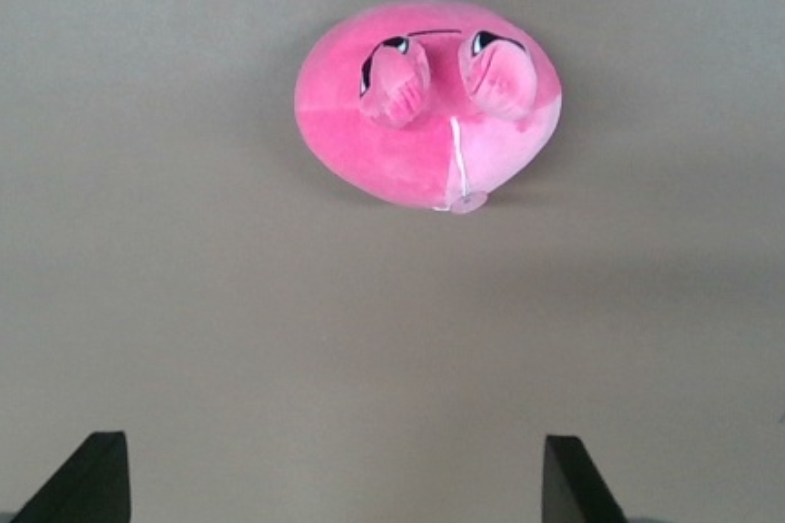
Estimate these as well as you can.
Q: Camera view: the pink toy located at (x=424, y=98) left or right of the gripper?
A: right
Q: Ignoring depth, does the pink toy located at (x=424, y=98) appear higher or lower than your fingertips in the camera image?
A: higher
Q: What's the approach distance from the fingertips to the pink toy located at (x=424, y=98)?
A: 26.7cm
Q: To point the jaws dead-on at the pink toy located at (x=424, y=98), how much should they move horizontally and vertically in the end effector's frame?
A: right by 3.6cm and up by 10.6cm
